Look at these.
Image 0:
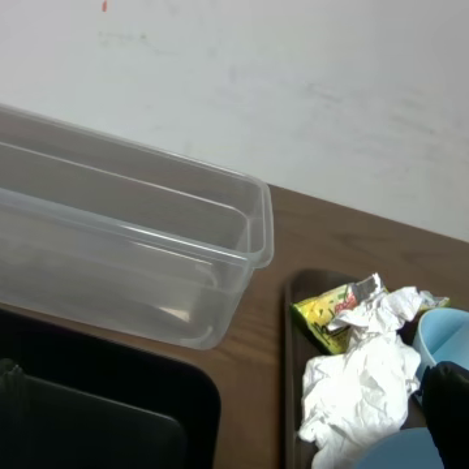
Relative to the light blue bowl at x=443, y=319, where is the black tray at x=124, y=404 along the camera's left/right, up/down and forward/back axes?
Left 24.3 centimetres, then down 3.6 centimetres, then back 8.2 centimetres
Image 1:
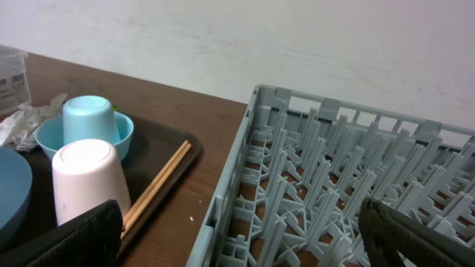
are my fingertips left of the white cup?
No
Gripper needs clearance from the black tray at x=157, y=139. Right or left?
Right
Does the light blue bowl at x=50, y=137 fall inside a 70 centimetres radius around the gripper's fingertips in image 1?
Yes
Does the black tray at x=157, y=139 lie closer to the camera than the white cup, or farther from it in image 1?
Farther
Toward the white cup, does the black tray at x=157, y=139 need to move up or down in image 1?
Down
